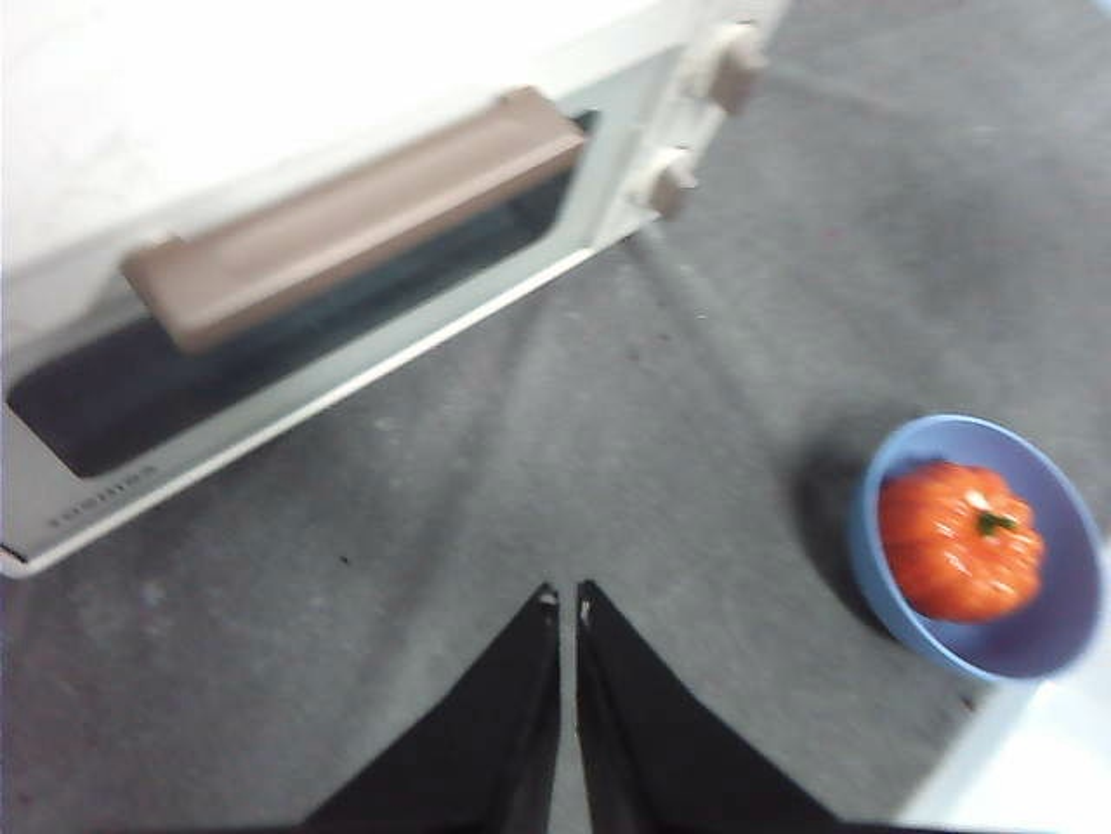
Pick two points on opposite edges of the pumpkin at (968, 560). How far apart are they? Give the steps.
Physical size ≈ 8.1 cm
Endpoints: (933, 463), (990, 618)
Size in the image = √((990 - 933)² + (618 - 463)²) = 165 px
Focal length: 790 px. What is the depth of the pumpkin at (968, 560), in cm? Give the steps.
Distance from the camera = focal length × physical size / size in the image = 790 × 8.1 / 165 = 38.8 cm
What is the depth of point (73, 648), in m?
0.33
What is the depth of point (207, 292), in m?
0.20
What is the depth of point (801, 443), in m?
0.46
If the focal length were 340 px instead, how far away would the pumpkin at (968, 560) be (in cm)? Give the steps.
Distance from the camera = focal length × physical size / size in the image = 340 × 8.1 / 165 = 16.7 cm
